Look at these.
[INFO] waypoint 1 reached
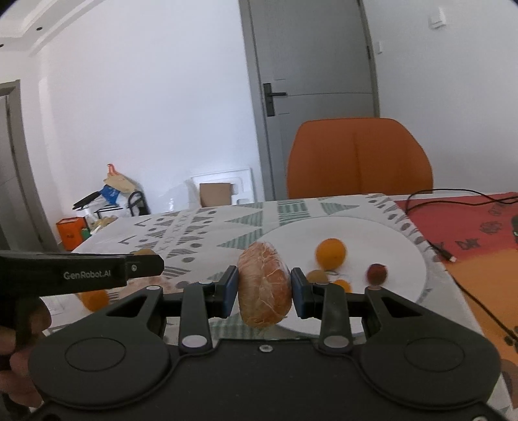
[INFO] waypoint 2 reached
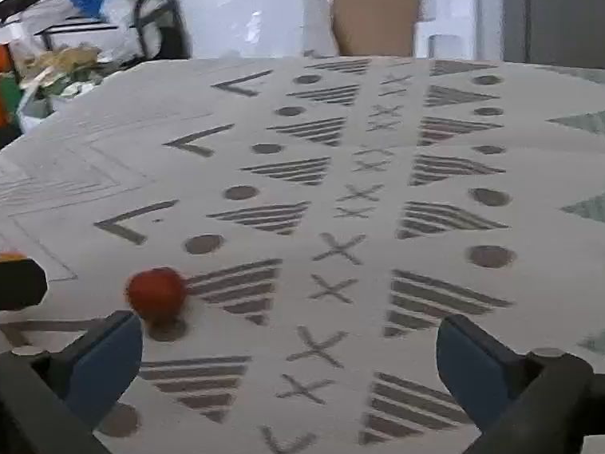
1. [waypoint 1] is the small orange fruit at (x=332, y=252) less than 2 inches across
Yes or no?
yes
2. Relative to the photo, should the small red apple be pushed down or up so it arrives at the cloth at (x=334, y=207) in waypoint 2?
up
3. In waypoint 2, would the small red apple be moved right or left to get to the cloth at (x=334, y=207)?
right
